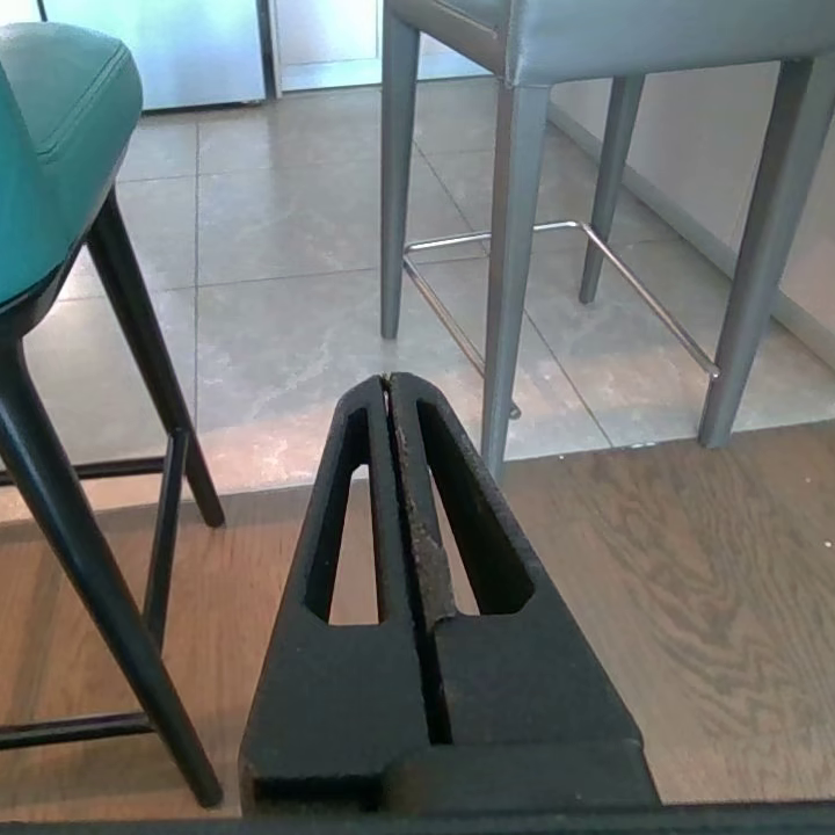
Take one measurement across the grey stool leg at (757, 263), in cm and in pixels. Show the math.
Physical span ≈ 52.0 cm
Edge pixels: (706, 445), (816, 58)
Apparent span = √((816 - 706)² + (445 - 58)²) = 402 px
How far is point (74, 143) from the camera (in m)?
0.445
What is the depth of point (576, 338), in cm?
131.2
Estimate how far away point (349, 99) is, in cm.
237.7
